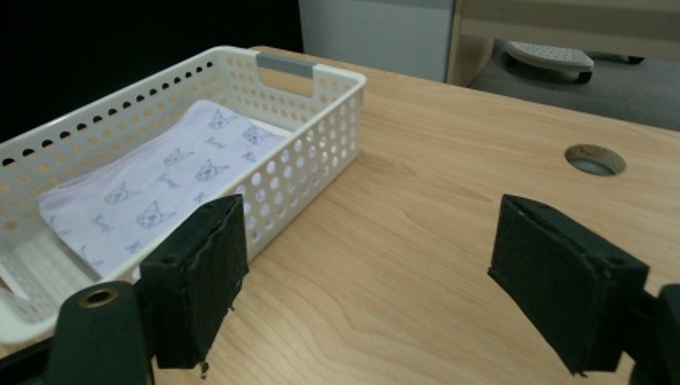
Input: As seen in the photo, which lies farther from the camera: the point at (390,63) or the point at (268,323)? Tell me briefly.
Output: The point at (390,63), it's more distant.
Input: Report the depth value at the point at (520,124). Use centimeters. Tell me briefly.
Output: Maybe 37.8 cm.
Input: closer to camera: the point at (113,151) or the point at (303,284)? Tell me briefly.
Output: The point at (303,284) is nearer the lens.
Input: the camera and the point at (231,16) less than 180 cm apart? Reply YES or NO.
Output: YES.
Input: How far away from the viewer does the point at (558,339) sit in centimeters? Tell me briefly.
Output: The depth is 7.3 cm.
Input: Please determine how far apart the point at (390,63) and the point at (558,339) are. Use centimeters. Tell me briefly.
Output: They're about 151.8 cm apart.
